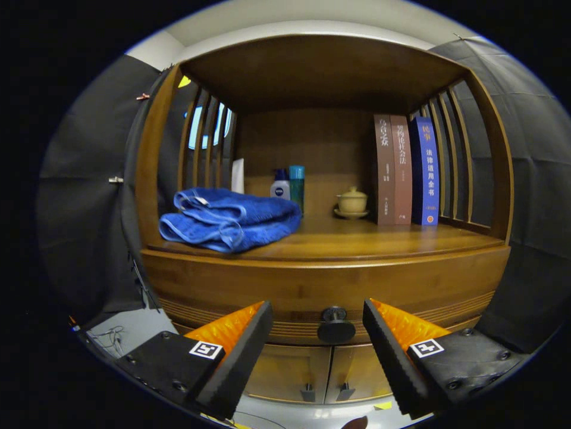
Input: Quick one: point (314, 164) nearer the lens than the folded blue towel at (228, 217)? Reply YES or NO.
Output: NO
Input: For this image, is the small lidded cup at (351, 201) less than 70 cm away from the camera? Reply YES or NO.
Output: YES
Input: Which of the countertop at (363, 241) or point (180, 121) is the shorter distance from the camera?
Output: the countertop at (363, 241)
